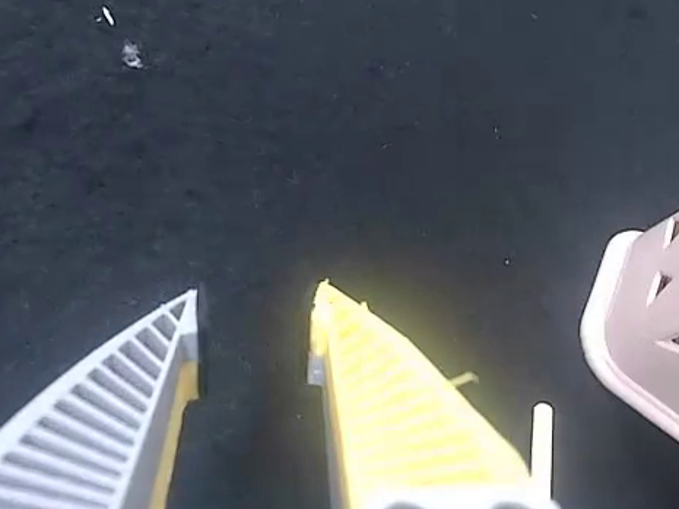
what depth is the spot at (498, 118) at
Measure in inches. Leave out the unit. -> 10.5
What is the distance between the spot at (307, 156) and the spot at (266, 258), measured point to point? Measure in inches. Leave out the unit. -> 1.7
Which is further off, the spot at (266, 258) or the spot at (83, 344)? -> spot at (266, 258)
